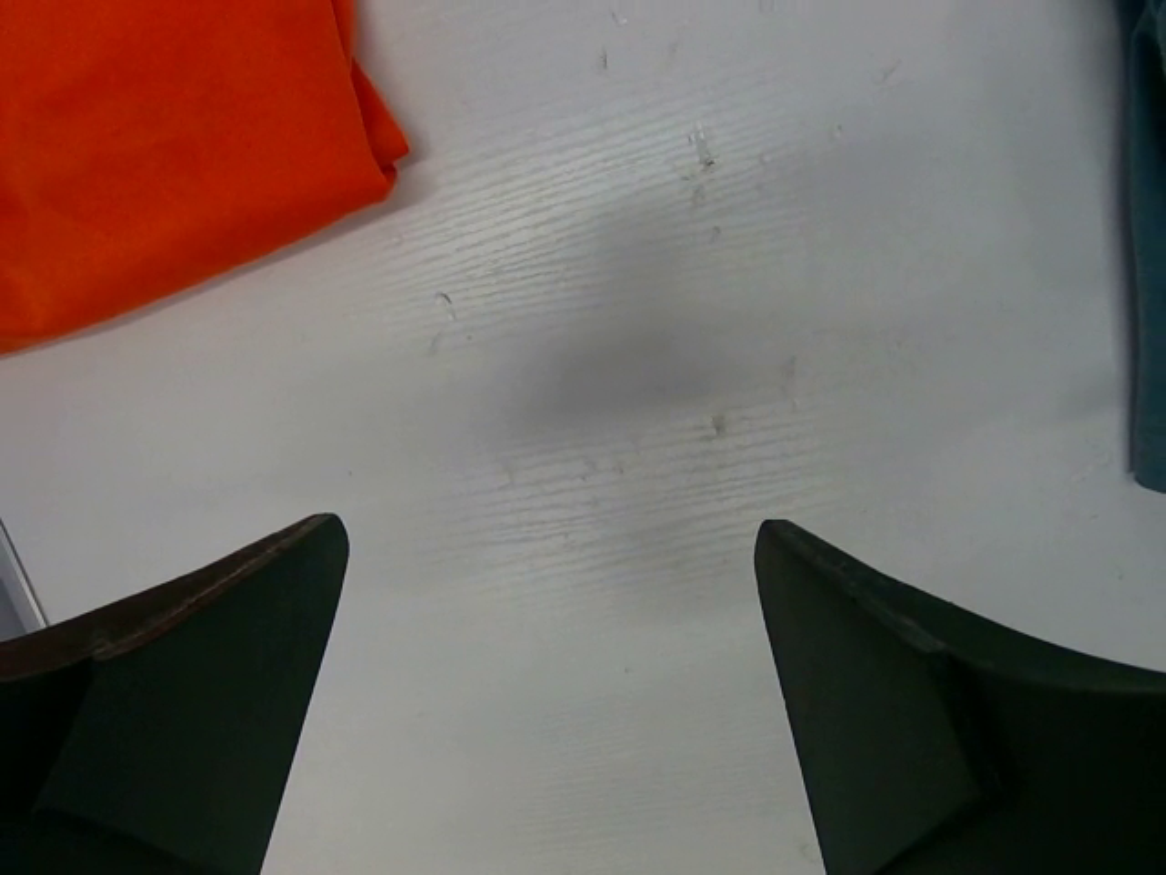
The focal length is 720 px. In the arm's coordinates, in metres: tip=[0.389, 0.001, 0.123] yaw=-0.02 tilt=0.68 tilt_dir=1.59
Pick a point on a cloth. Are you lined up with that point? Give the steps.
Cloth: at (184, 137)
Where the gripper would land if lowered vertically: (570, 438)
Gap right in the picture ≈ -0.112 m
Gap up in the picture ≈ 0.094 m
Picture right, in the arm's axes = (cos(yaw), sin(yaw)) = (cos(-0.02), sin(-0.02)) = (1.000, -0.020)
Picture up, in the arm's axes = (-sin(yaw), cos(yaw)) = (0.020, 1.000)
Move = gap right × picture right + gap up × picture up = -0.112 × (1.000, -0.020) + 0.094 × (0.020, 1.000) = (-0.110, 0.096) m
New position = tip + move = (0.389, 0.001) + (-0.110, 0.096) = (0.279, 0.097) m
Distance to move = √((-0.110)² + 0.096²) = 0.146 m
Lined up (within 0.02 m)? 0.146 ≥ 0.02, so no
